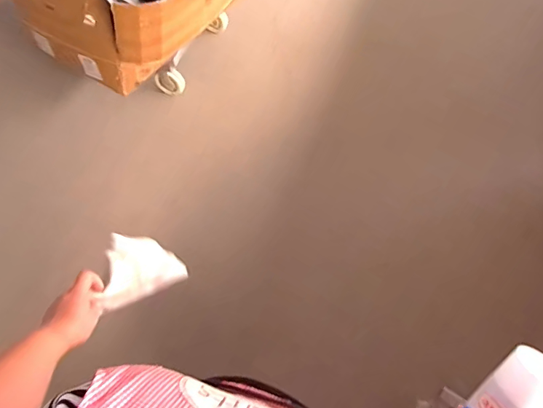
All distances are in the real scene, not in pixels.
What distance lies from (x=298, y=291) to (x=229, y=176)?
0.715 meters

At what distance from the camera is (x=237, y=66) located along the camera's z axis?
192.0cm

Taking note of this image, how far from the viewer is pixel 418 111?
82.74 inches

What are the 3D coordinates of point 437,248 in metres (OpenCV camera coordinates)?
(0.822, 0.219, 2.097)

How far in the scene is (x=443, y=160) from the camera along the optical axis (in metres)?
2.094

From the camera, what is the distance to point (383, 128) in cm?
215.3

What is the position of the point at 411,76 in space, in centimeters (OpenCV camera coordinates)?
(69.8, -63.6, 210.3)

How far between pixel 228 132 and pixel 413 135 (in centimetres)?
92.6

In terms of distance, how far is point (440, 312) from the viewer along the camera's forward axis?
198.2 cm

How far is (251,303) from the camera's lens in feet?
7.355

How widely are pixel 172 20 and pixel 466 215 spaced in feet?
5.202

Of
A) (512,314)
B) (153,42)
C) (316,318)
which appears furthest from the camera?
(316,318)

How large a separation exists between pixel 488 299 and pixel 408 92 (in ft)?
3.392

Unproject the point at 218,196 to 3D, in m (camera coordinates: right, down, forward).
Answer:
(-0.277, -0.040, 2.190)

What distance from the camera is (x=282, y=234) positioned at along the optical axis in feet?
7.525

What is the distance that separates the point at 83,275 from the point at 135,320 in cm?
150.3

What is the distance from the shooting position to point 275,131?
6.977 ft

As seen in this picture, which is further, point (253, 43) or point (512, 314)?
point (253, 43)

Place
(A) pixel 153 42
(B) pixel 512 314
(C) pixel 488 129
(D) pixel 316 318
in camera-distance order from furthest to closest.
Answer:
(D) pixel 316 318, (C) pixel 488 129, (B) pixel 512 314, (A) pixel 153 42

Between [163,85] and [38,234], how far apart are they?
2.897 ft

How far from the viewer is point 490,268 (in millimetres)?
1929

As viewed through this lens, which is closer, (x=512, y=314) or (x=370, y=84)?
(x=512, y=314)
